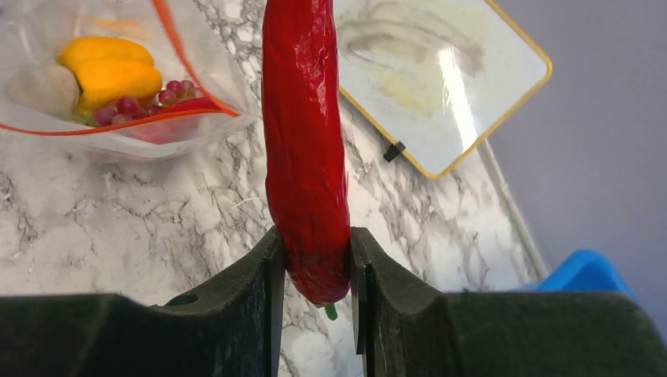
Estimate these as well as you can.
The orange-yellow pepper at (106, 72) — depth? Measure in mm. No need to be exact.
313mm

The red chili at (306, 134) — depth? Measure in mm. No need to be exact.
109mm

Pixel (268, 317) — depth? Measure in mm. No need to be exact.
87mm

Pixel (24, 182) — depth? Measure in mm. No need to be exact.
308mm

Pixel (31, 161) — depth? Measure in mm. No need to be exact.
316mm

Pixel (419, 100) — depth? Measure in mm. No need to be exact.
453mm

